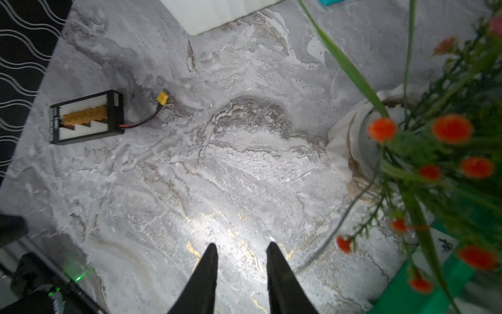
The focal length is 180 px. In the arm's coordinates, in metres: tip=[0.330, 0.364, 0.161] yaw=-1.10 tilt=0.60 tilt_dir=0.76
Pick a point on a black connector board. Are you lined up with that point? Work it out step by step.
Black connector board: at (87, 118)
Spot straight below the gripper: (265, 207)
Gap right in the picture ≈ -0.280 m
Gap up in the picture ≈ 0.124 m
Picture right, in the arm's axes = (cos(yaw), sin(yaw)) = (cos(-1.10), sin(-1.10)) = (0.454, -0.891)
Picture up, in the arm's axes = (-sin(yaw), cos(yaw)) = (0.891, 0.454)
Move = gap right · picture right + gap up · picture up = -0.280 · (0.454, -0.891) + 0.124 · (0.891, 0.454) = (-0.017, 0.306) m
Target = tip + move = (0.330, 0.364) + (-0.017, 0.306) = (0.313, 0.670) m
Distance to move = √((-0.017)² + 0.306²) = 0.306 m
Lined up (within 0.02 m)? 0.306 ≥ 0.02, so no
